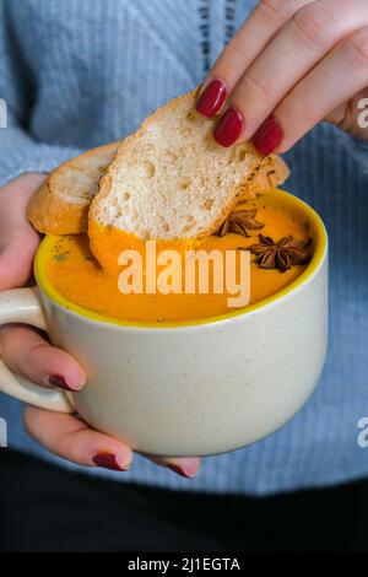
Does the slice of toasted bread at (178, 176) stretch wider than 0.092 m?
No
How far is the star anise at (280, 252) from where the picture was taken, in m?
Depth: 0.438 m.
How far does the star anise at (280, 252) extend at its longest, in m?
Looks like 0.026 m.
